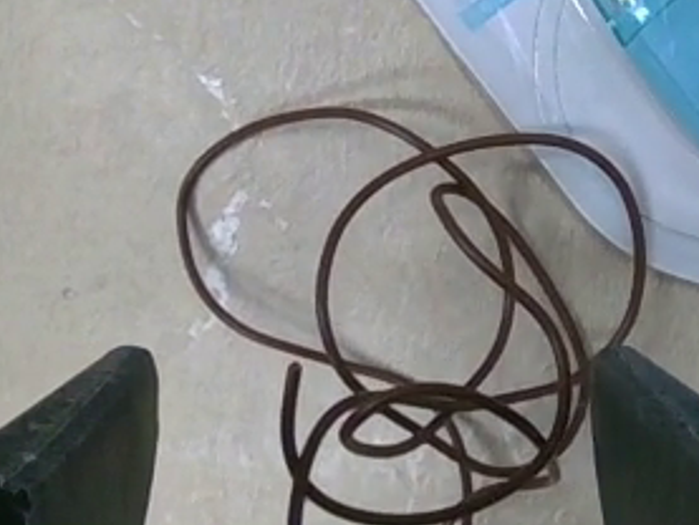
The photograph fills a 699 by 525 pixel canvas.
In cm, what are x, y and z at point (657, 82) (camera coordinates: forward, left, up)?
(15.4, -4.4, 2.6)

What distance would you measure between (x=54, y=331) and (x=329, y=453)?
62 millimetres

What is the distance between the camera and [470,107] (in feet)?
0.60

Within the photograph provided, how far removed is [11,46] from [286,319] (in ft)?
0.24

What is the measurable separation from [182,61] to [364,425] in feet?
0.24

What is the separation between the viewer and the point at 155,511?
0.22 metres

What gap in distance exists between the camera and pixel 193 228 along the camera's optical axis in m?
0.21

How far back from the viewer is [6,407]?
0.757 ft

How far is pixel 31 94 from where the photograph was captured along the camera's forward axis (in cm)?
21.2

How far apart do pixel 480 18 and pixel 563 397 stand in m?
0.07

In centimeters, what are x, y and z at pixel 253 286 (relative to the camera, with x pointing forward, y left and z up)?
(20.4, 1.8, -0.4)

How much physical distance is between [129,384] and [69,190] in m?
0.09

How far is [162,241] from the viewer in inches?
8.23

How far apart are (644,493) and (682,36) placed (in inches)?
2.60

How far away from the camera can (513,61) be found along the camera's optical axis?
0.18 m

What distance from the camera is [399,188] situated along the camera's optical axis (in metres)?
0.19

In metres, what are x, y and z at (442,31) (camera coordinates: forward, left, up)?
(0.180, -0.015, 0.038)

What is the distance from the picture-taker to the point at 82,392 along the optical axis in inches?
4.87

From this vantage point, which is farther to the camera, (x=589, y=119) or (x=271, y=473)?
(x=271, y=473)

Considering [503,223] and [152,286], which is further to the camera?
[152,286]
